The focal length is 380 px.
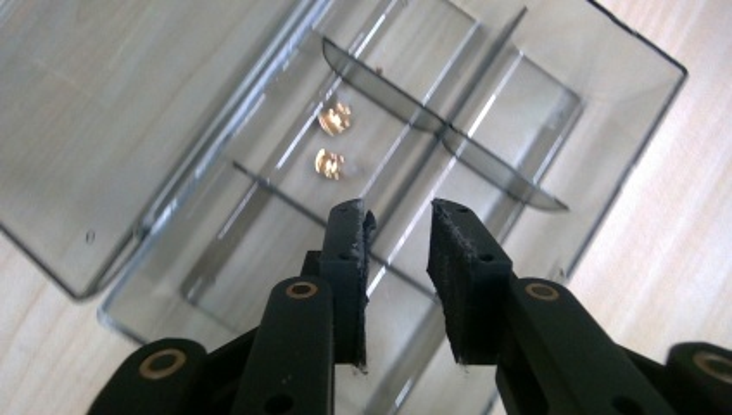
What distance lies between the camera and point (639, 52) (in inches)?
5.55

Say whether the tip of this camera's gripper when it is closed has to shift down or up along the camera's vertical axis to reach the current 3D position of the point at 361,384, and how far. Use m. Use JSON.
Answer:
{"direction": "down", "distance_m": 0.070}

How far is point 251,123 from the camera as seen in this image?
163 millimetres

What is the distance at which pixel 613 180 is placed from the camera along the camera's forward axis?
0.596 ft

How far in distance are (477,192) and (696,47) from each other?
13.9 cm

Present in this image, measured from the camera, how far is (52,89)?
157 mm

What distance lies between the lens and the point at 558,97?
0.180 meters

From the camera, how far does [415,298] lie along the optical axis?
16.8cm

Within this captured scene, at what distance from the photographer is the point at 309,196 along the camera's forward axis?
0.165 metres

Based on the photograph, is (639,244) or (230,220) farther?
(639,244)

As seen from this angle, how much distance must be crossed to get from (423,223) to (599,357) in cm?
11.6

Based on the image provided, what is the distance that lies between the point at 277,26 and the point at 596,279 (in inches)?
7.46

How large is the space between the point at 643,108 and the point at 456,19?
8.8 centimetres

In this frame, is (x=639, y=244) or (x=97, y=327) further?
(x=639, y=244)

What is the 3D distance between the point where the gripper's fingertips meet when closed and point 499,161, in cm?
6.2

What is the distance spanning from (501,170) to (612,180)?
2.74 inches

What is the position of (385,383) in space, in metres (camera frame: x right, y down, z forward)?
(0.009, 0.078, 0.166)

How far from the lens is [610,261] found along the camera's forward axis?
0.589 feet

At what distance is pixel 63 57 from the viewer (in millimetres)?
158

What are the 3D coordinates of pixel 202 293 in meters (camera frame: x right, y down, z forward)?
(-0.070, 0.036, 0.159)

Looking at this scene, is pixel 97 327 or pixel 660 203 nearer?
pixel 97 327

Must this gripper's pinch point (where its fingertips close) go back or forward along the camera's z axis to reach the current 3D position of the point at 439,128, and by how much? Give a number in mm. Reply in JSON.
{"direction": "forward", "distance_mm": 42}

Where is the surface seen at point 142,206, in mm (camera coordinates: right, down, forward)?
(-95, -1, 158)

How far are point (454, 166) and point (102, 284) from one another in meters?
0.160

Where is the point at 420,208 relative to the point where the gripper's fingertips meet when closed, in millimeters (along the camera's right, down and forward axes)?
(15, -7, 56)
